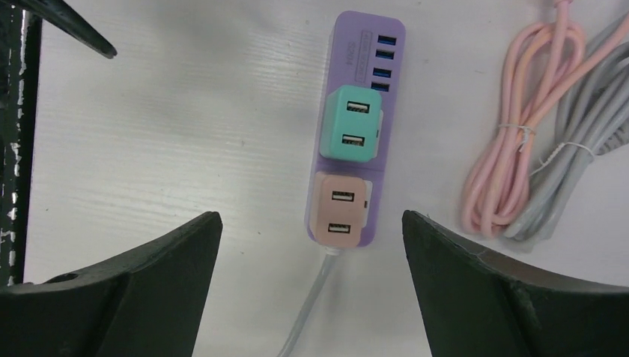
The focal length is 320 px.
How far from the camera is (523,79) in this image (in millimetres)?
243

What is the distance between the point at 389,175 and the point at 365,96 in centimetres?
9.7

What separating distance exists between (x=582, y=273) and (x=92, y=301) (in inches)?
13.92

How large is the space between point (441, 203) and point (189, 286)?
0.210m

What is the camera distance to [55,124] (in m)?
0.235

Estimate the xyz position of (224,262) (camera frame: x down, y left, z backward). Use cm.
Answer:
(6.6, 7.1, -25.2)

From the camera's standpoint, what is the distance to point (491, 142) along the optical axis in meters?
0.260

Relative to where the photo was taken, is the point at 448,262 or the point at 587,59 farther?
the point at 587,59

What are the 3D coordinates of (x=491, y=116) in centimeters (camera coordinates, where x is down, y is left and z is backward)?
(-4.9, -14.2, -25.8)

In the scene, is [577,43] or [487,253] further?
[577,43]

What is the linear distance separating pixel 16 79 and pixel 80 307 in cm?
25.7

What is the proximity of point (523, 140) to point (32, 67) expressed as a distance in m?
0.360

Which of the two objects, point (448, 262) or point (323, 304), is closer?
point (448, 262)

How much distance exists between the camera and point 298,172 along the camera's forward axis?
0.250 m

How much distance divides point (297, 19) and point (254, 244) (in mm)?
173

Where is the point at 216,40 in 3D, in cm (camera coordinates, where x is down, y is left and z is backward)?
(-10.1, 7.2, -23.7)

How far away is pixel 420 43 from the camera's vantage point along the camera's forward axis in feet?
0.816

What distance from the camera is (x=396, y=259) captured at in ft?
0.862

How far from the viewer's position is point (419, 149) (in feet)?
0.840

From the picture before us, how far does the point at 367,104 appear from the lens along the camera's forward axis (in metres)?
0.175

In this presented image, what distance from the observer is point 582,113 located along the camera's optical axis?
0.796 ft
